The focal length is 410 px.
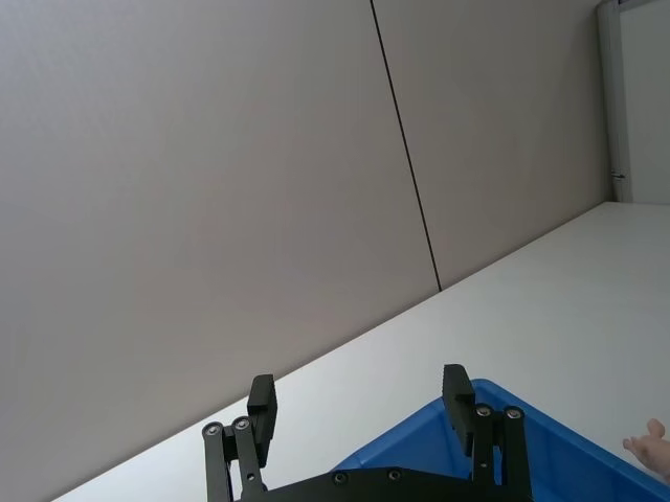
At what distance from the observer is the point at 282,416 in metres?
0.471

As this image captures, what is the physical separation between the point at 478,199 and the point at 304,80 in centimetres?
33.8

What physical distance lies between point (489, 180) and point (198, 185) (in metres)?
0.453

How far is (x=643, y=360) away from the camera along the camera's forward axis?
40.3cm

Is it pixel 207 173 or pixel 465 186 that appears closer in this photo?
pixel 207 173

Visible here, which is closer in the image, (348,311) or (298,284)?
(298,284)

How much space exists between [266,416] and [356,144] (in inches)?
17.50

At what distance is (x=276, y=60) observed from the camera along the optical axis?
1.616 feet

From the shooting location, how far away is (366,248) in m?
0.584

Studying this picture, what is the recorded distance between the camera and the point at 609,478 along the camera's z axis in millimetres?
243

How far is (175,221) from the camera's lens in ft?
1.528

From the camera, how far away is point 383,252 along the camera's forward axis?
1.961ft

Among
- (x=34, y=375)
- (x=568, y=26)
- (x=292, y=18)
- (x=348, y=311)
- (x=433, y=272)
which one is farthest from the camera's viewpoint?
(x=568, y=26)

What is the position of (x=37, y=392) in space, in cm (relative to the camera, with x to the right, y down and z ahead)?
(-31.1, 15.4, 42.3)

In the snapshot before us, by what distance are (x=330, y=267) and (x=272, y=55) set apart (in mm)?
274

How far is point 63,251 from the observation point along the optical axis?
419mm

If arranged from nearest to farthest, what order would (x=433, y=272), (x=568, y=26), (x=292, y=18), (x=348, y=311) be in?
(x=292, y=18), (x=348, y=311), (x=433, y=272), (x=568, y=26)

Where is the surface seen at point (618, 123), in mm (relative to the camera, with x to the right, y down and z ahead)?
(508, -218, 737)

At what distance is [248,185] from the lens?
1.633 feet

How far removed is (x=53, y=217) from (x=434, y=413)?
1.330 ft

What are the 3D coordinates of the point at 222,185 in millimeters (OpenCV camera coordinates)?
(-134, -69, 484)

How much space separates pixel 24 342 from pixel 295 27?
0.457 metres

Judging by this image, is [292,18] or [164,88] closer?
[164,88]
